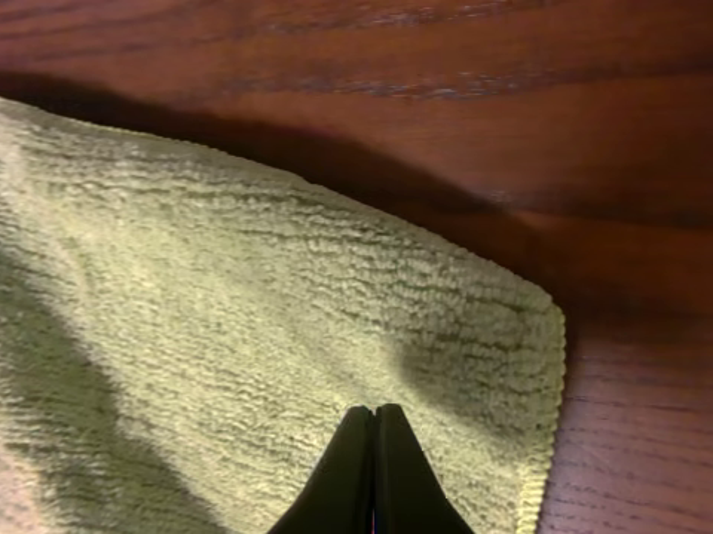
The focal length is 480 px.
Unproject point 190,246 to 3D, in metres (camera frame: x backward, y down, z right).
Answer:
(-0.133, -0.006, -0.045)

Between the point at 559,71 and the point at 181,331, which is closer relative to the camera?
the point at 559,71

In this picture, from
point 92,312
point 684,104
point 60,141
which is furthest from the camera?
point 92,312

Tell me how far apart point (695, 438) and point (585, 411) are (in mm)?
22

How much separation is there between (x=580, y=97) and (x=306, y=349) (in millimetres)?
89

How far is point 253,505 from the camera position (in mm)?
154

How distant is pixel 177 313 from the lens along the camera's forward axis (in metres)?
0.149

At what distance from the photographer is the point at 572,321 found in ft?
0.346

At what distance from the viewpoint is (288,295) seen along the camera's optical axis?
12.4 cm

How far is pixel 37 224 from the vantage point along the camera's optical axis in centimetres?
16.8

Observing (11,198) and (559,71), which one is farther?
(11,198)

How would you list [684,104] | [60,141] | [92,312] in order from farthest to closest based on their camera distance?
[92,312]
[60,141]
[684,104]

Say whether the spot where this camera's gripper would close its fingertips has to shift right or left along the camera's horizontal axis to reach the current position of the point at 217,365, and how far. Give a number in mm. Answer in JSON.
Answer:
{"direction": "left", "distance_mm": 45}

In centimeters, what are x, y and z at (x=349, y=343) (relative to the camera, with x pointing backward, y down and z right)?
(-11.9, 1.9, -0.2)

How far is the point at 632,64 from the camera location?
0.092 m

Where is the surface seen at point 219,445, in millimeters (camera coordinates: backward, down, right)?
(-154, 57, -44)

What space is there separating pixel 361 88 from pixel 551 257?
0.060 m

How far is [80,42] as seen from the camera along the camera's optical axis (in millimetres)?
154

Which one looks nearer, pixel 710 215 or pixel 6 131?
pixel 710 215

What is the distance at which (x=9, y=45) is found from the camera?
169mm

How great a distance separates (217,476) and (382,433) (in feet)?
0.333

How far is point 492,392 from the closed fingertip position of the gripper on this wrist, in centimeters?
3.2

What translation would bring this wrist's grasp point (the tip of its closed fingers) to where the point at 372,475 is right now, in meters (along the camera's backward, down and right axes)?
(0.018, -0.001, 0.000)

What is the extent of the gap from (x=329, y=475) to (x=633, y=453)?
76mm

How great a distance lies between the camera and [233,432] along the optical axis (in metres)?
0.151

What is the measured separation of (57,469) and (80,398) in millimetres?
27

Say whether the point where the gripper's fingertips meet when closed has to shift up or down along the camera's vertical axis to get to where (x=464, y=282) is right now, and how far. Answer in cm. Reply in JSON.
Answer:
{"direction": "up", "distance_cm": 3.1}
